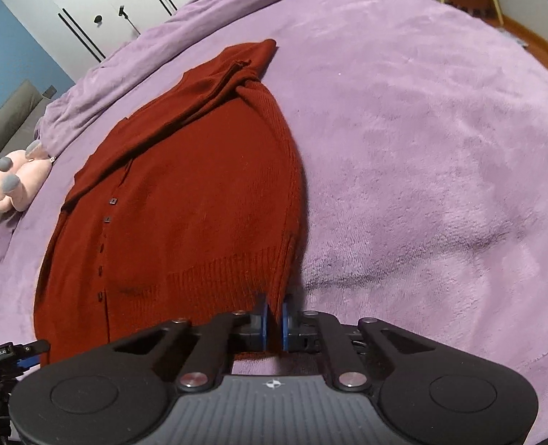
### Work out how far pixel (346,40) is from the camera's viewpoint.
11 inches

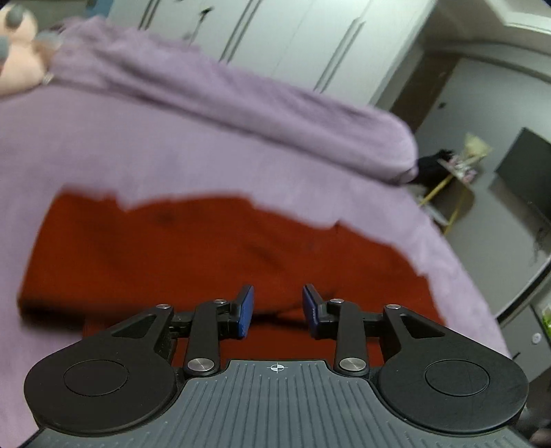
### Work out how far pixel (56,235) is from the camera's viewpoint.
7 inches

